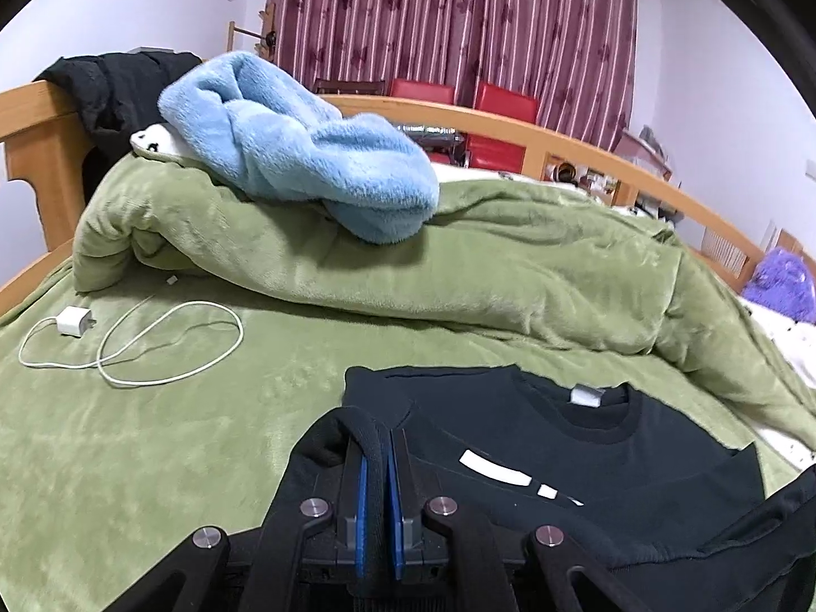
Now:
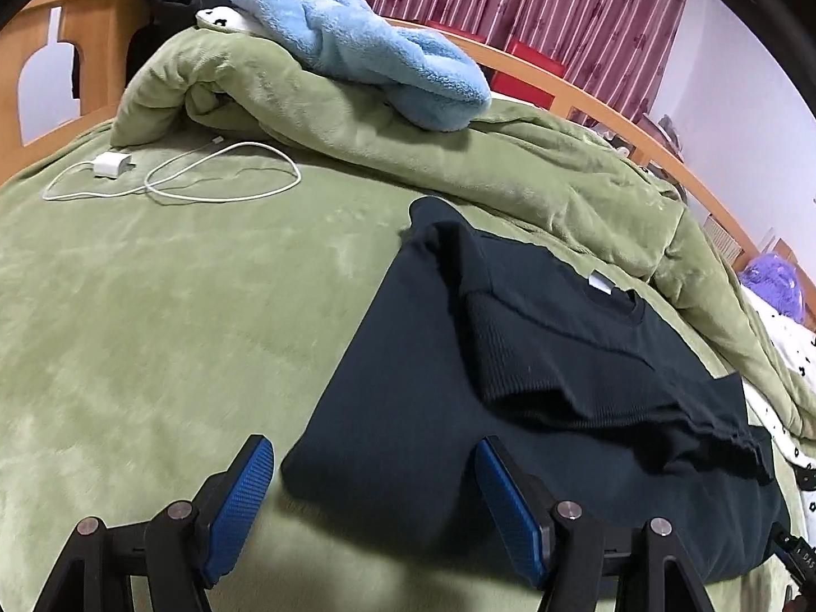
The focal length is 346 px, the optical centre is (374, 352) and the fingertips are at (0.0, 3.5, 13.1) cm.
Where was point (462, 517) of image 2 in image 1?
out of view
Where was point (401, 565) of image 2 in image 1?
out of view
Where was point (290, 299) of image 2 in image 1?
[222, 513]
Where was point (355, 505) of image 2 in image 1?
out of view
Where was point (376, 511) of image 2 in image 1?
out of view
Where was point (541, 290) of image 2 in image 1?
[507, 439]
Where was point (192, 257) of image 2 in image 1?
[138, 461]
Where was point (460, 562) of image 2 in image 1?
out of view
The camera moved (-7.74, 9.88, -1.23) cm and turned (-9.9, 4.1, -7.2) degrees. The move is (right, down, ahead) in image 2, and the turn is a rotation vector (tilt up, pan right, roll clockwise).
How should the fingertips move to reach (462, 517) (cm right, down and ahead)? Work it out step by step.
Same point in image 1: out of view, so can't triangulate
Depth by eye ≈ 14.3 cm
Right of the camera ≈ 4.1 cm
Down from the camera ≈ 7.6 cm
Offset = (right, down, depth) − fingertips = (4.1, 7.6, 14.3) − (0.0, 3.5, 13.1) = (4.1, 4.1, 1.2) cm
Between the fingers? no
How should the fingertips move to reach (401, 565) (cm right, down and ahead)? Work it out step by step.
Same point in image 1: out of view, so can't triangulate
Depth by eye ≈ 13.9 cm
Right of the camera ≈ 1.2 cm
Down from the camera ≈ 10.0 cm
Offset = (right, down, depth) − fingertips = (1.2, 10.0, 13.9) − (0.0, 3.5, 13.1) = (1.2, 6.5, 0.8) cm
Between the fingers? no
